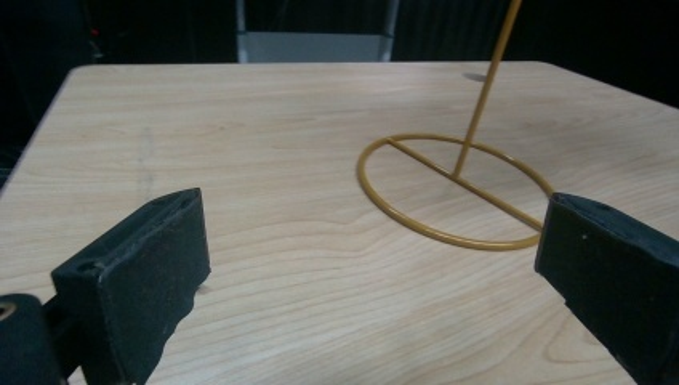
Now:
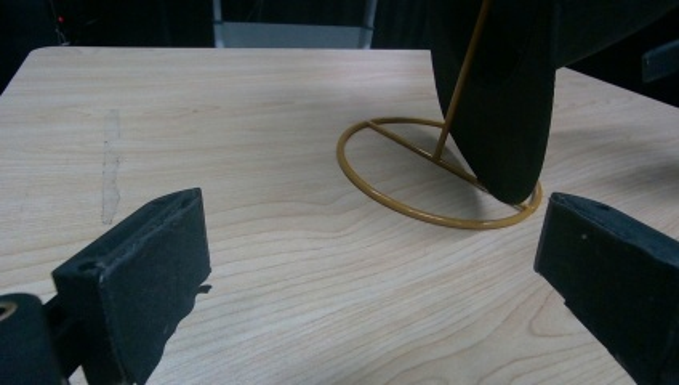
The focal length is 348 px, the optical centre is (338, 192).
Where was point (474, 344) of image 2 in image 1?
[490, 367]
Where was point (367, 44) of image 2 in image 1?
[387, 54]
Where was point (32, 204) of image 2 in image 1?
[76, 220]
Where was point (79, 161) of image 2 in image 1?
[116, 178]
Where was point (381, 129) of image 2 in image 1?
[401, 145]
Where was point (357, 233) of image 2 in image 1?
[376, 253]
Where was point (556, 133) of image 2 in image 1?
[577, 149]
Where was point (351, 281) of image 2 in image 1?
[370, 301]
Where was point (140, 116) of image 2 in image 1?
[170, 134]
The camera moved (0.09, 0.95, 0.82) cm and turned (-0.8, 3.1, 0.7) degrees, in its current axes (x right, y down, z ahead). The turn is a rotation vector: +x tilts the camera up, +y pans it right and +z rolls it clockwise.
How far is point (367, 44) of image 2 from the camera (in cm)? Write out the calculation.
In image 1: (387, 54)
Lens distortion: small
Without the rotation = (387, 54) rotated by (0.8, -3.1, -0.7) degrees = (366, 49)
Shift in y = 49 − 44 = 5 px, too small to triangulate
Depth ≈ 181.3 cm
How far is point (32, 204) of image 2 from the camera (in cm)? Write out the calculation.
In image 1: (76, 220)
Lens distortion: small
Without the rotation = (76, 220) rotated by (0.8, -3.1, -0.7) degrees = (46, 220)
Shift in y = 220 − 204 = 16 px
Pixels from centre = 220 − 192 = 28 px
Depth = (focal length × move down − pixels from centre × move ahead) ÷ shift = (348 × 0.95 − 28 × 0.82) ÷ 16 = (330.6 − 22.96) ÷ 16 = 307.64 ÷ 16 = 19.2 cm
